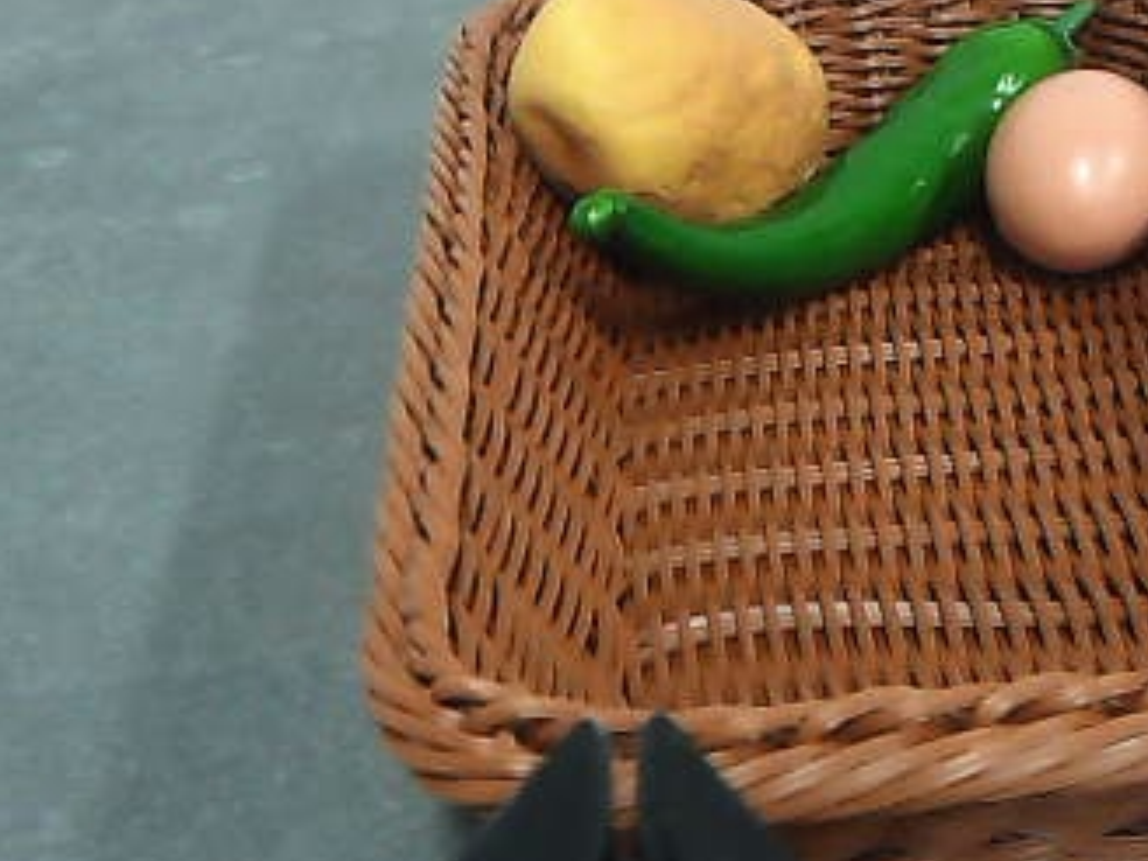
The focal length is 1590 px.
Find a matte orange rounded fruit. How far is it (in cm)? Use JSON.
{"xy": [670, 92], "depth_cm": 34.9}
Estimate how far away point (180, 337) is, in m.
0.420
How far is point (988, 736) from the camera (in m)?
0.197
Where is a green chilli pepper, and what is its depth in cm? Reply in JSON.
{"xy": [845, 190], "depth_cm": 37.9}
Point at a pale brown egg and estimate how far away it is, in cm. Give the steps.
Position in the image: (1086, 169)
Opposite edges: (1033, 263), (1125, 79)
Apparent size = sqrt((1125 - 1033)**2 + (263 - 79)**2) = 206 px
Physical size ~ 4.9 cm
Depth = focal length * physical size / apparent size = 1590 * 4.9 / 206 = 37.8 cm
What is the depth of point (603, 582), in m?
0.297
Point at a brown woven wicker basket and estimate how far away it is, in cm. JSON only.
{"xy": [946, 768], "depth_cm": 19.5}
